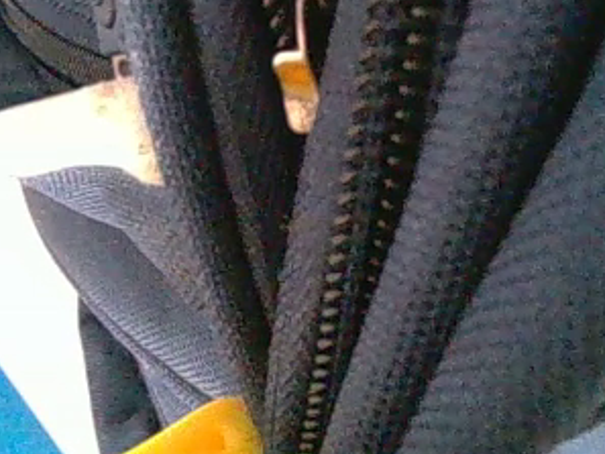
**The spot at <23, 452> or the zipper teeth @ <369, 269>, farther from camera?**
the spot at <23, 452>

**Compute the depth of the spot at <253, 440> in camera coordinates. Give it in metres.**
0.081 metres

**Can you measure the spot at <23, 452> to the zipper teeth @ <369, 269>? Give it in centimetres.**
75.1 centimetres

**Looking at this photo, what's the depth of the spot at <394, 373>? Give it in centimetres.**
5.7 centimetres

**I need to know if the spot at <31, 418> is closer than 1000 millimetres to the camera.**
yes

